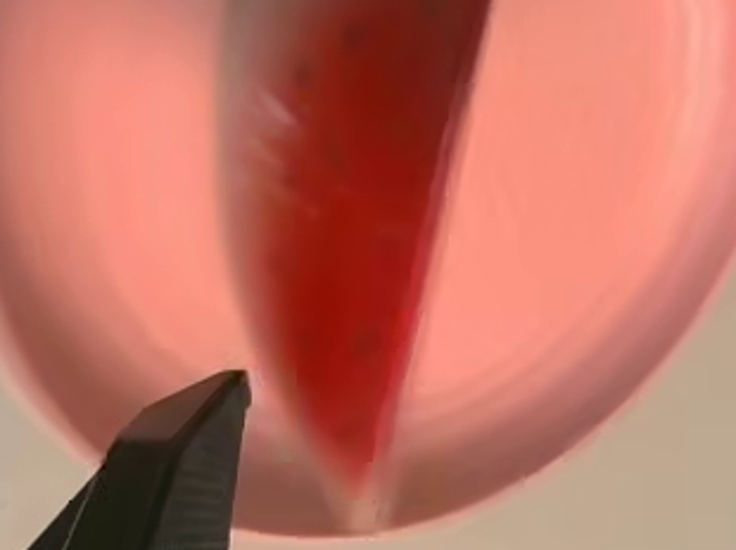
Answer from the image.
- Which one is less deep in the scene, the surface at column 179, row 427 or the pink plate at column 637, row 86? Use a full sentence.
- Between the surface at column 179, row 427 and the pink plate at column 637, row 86, the one that comes first in depth is the surface at column 179, row 427.
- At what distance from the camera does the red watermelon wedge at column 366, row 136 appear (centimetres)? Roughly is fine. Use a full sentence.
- The z-distance from the camera to the red watermelon wedge at column 366, row 136 is 21cm.
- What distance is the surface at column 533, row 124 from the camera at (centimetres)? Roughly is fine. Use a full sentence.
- Judging by eye, the surface at column 533, row 124 is 23cm from the camera.
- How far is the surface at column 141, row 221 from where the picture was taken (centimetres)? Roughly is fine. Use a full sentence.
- The distance from the camera to the surface at column 141, row 221 comes out to 20cm.
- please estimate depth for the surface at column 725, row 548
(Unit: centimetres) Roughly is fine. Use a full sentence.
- From the viewpoint of this photo, the surface at column 725, row 548 is 36cm away.
